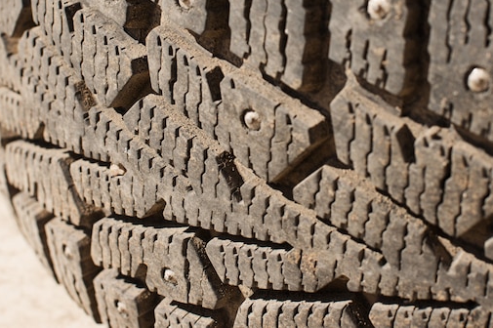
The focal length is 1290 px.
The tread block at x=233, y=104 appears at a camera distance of 0.347 metres.
